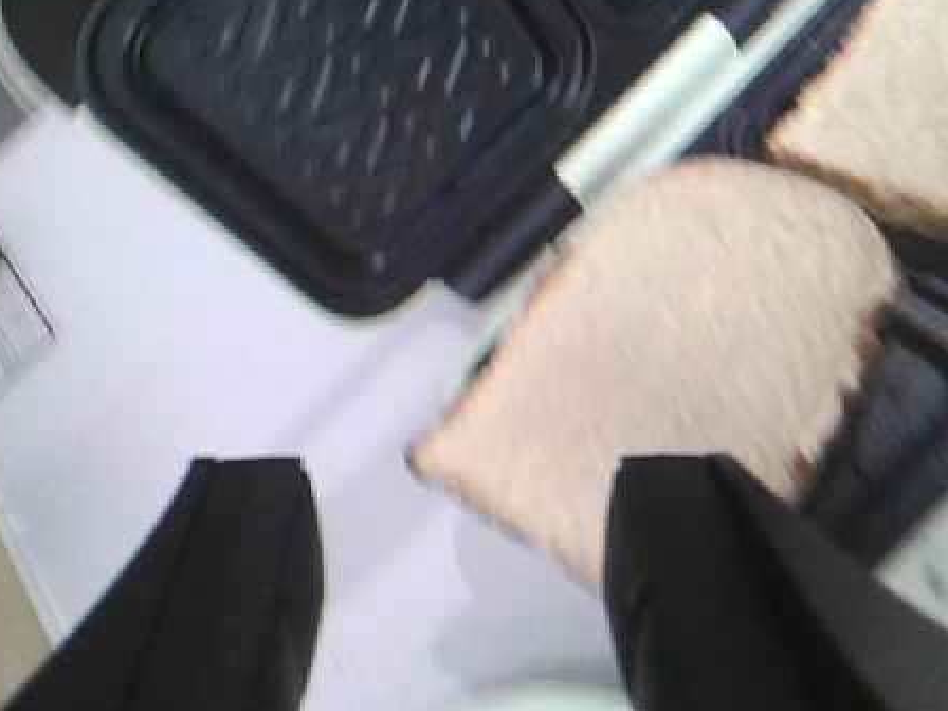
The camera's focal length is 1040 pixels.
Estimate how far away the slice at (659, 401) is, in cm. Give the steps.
Actual size ≈ 12.9 cm
Edges: (547, 549), (824, 188)
Size in pixels = √((824 - 547)² + (549 - 188)²) = 455 px
Depth = focal length · actual size / size in pixels = 1040 · 12.9 / 455 = 29.5 cm
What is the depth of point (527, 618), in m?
0.359
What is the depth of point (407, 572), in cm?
38.6
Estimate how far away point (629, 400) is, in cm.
29.9
